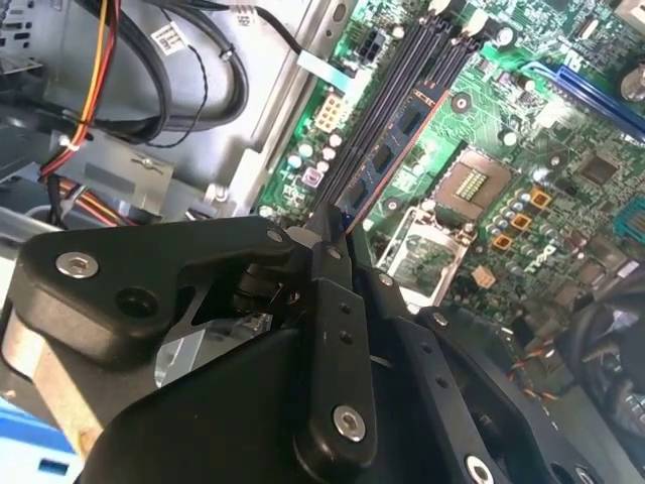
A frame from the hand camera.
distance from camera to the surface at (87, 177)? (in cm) 20.9 cm
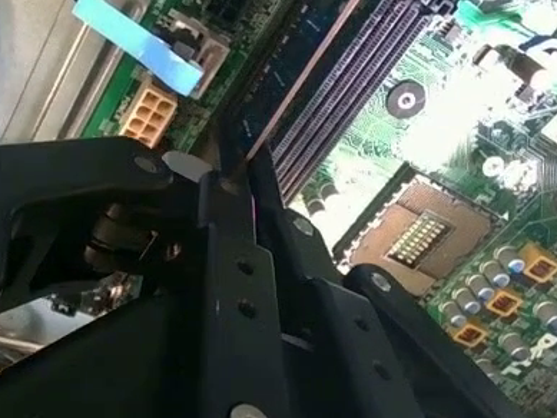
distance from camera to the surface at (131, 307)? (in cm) 8.3 cm
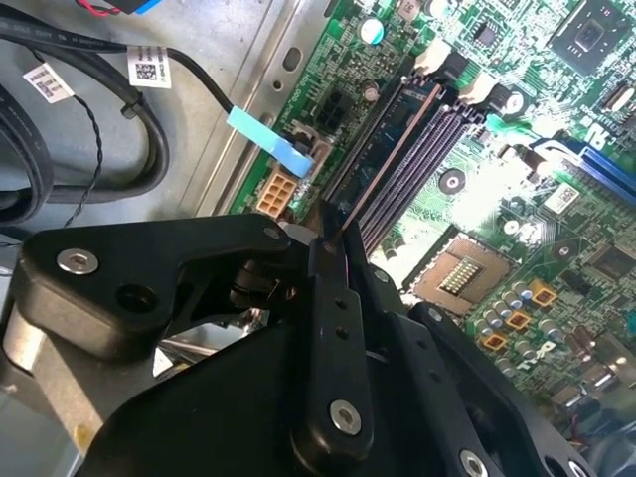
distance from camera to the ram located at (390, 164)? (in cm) 16.2 cm
